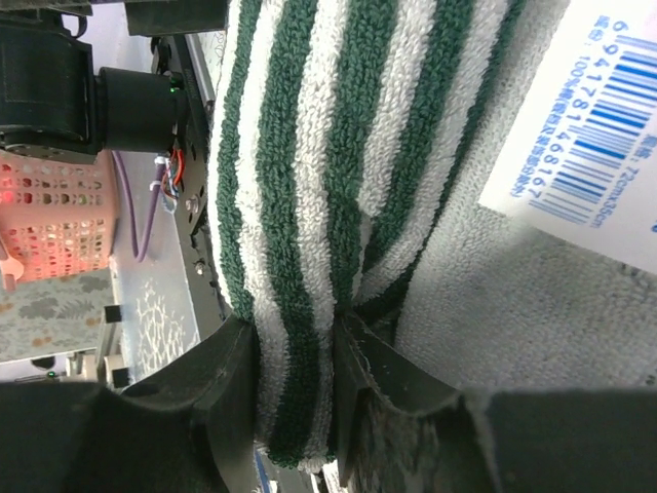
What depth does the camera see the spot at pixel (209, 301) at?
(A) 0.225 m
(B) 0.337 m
B
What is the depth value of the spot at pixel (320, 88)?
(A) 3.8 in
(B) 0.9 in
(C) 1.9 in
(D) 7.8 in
A
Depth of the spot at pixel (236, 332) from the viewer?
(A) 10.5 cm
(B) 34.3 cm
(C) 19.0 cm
A
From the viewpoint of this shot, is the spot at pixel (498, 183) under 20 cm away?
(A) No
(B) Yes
B
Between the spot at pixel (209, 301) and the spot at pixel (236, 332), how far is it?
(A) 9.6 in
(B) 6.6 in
A
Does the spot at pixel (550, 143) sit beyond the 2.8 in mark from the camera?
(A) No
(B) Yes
B
